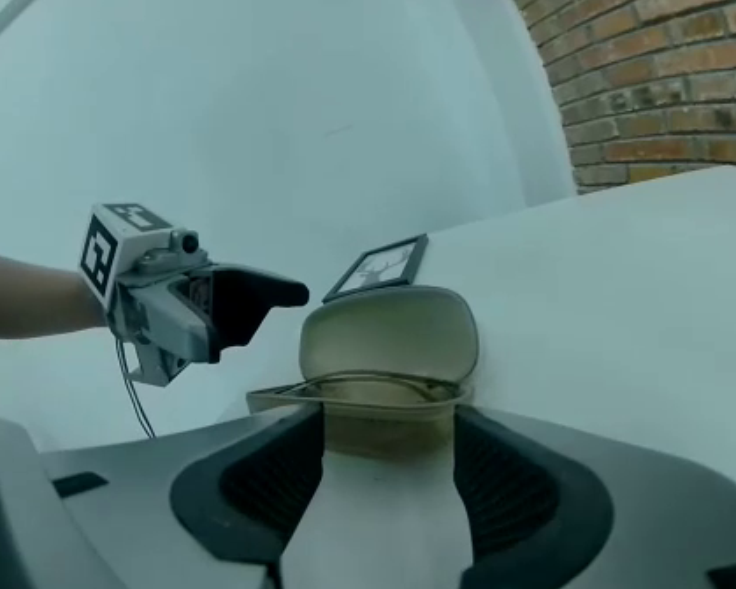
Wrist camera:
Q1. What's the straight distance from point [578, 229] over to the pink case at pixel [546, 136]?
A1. There isn't a pink case in this view.

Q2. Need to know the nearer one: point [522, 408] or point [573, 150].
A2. Point [522, 408] is nearer.

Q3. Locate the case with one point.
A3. [389, 352]

